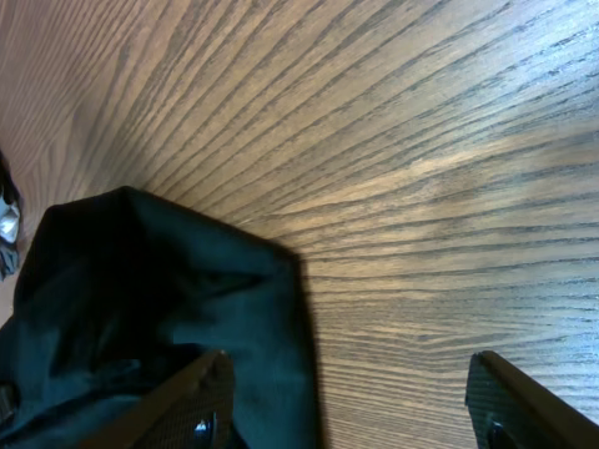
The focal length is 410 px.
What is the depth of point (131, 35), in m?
0.222
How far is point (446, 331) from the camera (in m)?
0.170
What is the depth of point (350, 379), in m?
0.221
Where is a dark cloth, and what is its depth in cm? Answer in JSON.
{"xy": [151, 287], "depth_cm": 24.3}
